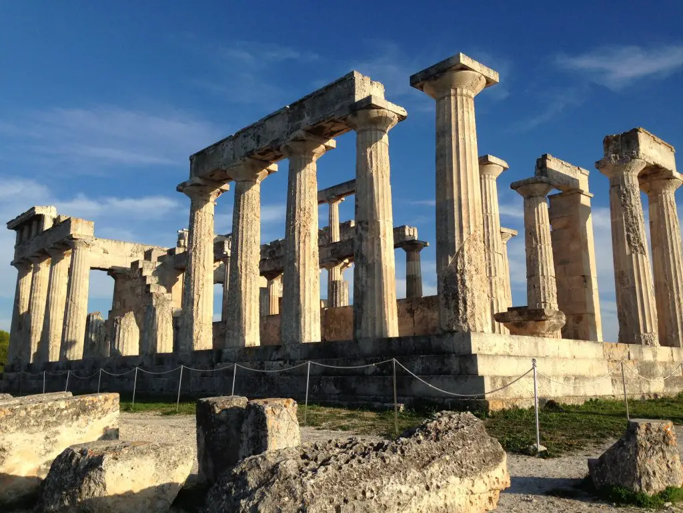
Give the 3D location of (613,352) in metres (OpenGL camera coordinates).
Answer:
(6.84, -2.41, -15.80)

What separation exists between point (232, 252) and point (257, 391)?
15.3ft

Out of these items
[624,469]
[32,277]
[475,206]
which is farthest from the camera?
[32,277]

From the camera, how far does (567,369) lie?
13500 mm

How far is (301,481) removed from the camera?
13.3 feet

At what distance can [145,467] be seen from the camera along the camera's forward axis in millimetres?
5254

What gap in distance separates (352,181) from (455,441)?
24.7 meters

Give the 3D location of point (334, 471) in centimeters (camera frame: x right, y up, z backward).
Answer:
(-5, -145, -424)

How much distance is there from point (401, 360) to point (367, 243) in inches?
121

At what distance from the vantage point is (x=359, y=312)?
47.3 ft

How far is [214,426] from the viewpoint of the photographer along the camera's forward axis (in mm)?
6398

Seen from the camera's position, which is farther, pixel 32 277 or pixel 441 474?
pixel 32 277

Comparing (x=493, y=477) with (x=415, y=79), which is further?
(x=415, y=79)

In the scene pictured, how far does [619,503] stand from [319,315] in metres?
11.3

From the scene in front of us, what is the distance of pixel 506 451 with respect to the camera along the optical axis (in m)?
8.17

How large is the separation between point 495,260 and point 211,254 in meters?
9.09

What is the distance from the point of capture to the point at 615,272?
19.5 meters

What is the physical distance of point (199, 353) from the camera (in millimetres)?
18953

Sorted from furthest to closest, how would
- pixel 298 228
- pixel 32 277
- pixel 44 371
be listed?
pixel 32 277 → pixel 44 371 → pixel 298 228

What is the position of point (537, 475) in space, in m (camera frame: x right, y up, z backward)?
(2.08, -2.32, -6.65)

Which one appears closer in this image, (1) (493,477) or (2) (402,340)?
(1) (493,477)

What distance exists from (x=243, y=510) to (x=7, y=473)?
3.42 meters

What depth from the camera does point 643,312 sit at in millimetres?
18688
